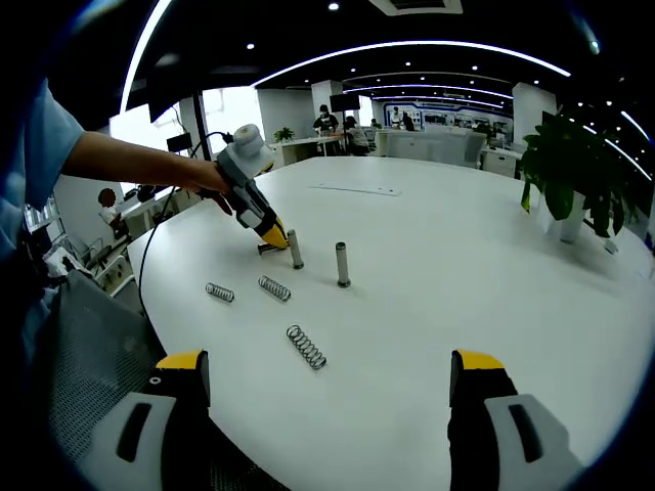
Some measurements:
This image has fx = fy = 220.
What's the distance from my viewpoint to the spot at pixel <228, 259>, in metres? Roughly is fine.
0.36
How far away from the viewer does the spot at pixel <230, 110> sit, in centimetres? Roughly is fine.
375
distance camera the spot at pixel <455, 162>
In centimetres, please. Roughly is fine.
88
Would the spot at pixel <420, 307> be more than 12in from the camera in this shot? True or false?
False.
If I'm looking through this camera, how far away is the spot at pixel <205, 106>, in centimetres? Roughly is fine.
324
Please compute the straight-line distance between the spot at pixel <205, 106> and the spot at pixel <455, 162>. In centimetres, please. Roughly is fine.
488
